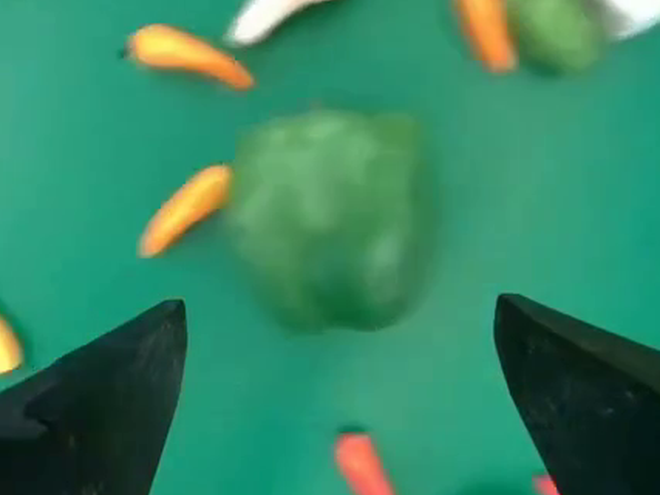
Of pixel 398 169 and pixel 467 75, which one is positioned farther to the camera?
pixel 467 75

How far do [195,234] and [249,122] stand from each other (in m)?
0.059

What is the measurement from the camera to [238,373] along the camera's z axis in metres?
0.252

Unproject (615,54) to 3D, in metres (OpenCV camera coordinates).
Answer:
(0.117, -0.080, 0.216)

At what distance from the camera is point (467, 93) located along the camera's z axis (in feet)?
0.724

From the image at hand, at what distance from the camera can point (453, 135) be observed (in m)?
0.224

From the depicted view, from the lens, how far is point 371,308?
0.179 metres

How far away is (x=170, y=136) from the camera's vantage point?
0.751 feet

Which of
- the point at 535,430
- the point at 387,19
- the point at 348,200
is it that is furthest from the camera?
the point at 387,19

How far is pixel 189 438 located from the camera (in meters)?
0.260

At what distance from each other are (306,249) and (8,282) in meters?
0.176

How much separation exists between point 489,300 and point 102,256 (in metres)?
0.187

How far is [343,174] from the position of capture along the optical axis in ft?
0.565

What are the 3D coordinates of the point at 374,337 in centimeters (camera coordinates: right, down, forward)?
(2.1, 4.3, 24.4)

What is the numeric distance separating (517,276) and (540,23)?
0.105 metres

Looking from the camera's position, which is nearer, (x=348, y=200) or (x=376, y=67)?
(x=348, y=200)

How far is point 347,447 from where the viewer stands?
0.811 feet

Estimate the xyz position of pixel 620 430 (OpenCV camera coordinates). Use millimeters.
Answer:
(41, 26, 75)

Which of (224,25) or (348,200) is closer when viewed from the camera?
(348,200)

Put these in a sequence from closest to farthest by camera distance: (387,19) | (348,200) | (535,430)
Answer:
1. (535,430)
2. (348,200)
3. (387,19)

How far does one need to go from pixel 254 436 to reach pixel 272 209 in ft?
0.457

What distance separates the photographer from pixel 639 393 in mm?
72

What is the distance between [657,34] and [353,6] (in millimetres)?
124
